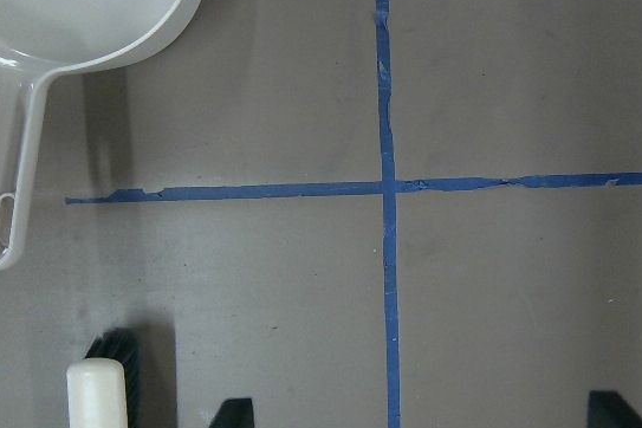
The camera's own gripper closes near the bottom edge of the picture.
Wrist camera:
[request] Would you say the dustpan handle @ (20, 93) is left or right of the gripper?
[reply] Left.
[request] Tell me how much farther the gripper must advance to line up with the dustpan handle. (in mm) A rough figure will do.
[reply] 212 mm.
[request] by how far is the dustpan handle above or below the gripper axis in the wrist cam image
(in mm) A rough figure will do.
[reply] Up 111 mm.
